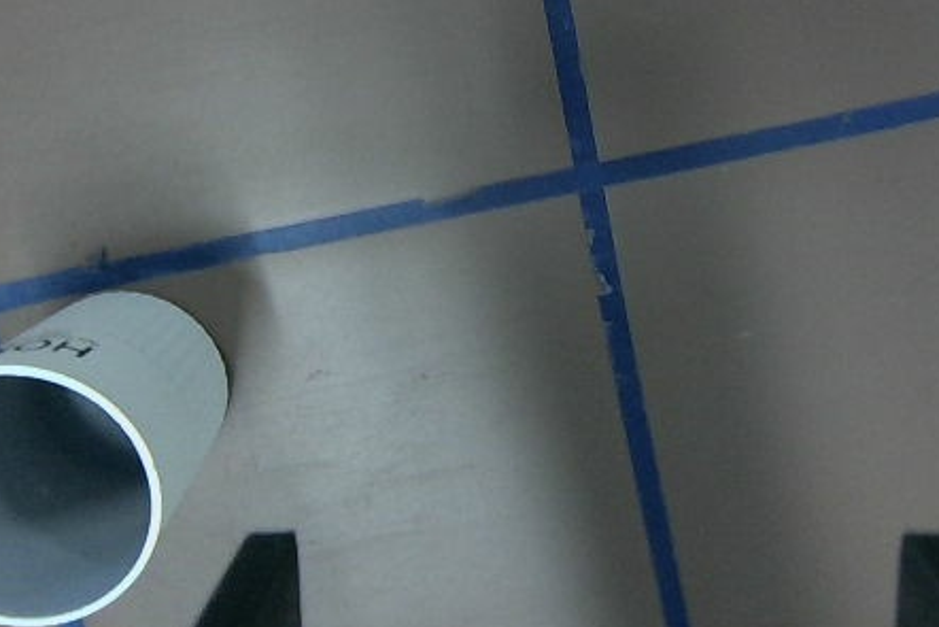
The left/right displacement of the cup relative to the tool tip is 7.5 inches left.
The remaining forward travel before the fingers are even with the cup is 7.2 inches.
